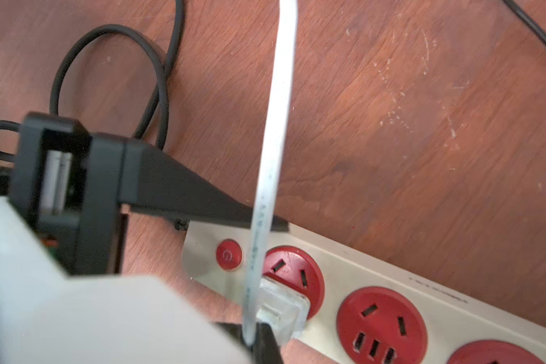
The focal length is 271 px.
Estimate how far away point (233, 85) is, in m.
0.199
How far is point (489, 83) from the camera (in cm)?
14.6
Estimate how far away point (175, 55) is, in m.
0.219
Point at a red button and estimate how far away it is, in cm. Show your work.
Position in the image: (229, 255)
Opposite edges: (223, 240), (234, 269)
Size in pixels = sqrt((234 - 223)^2 + (269 - 240)^2) = 31 px
True size: about 1.6 cm
Distance from the camera = focal length * true size / size in pixels = 271 * 1.6 / 31 = 14.0 cm
